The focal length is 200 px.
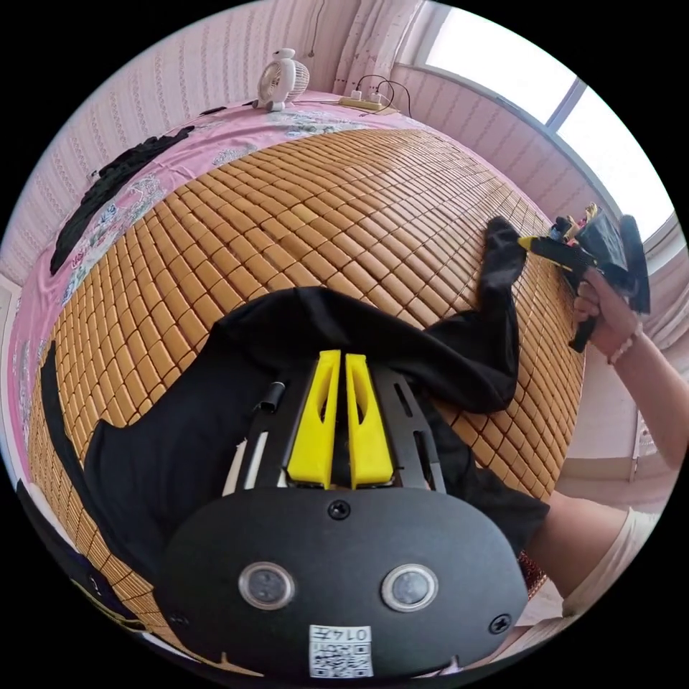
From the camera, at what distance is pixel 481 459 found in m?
0.22

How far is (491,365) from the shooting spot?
0.25 meters

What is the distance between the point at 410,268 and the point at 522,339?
0.816 ft

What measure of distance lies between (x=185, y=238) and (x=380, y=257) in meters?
0.32

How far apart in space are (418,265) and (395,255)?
38mm

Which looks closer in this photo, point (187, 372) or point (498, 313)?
point (187, 372)

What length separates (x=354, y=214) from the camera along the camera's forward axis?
0.967 feet

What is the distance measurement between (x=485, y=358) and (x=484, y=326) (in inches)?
1.94

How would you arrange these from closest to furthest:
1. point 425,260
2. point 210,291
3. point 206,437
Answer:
point 206,437 → point 210,291 → point 425,260

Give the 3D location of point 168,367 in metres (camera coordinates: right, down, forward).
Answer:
(-0.219, 0.019, 0.189)

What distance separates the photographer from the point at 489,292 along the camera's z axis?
0.917ft

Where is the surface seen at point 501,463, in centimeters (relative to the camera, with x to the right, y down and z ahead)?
(23.2, 16.8, 22.1)

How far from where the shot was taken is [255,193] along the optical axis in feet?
0.92

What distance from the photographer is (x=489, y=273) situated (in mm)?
306

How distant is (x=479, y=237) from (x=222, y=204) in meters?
0.52

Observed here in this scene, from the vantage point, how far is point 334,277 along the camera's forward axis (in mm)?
256

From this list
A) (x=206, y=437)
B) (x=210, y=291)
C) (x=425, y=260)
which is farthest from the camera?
(x=425, y=260)

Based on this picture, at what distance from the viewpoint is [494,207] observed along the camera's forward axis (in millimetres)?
422

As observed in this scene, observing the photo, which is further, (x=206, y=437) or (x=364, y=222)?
(x=364, y=222)

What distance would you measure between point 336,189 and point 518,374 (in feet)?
1.52

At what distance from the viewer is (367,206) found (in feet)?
1.00

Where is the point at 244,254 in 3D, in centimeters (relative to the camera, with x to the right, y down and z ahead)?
(-14.4, -13.7, 24.4)
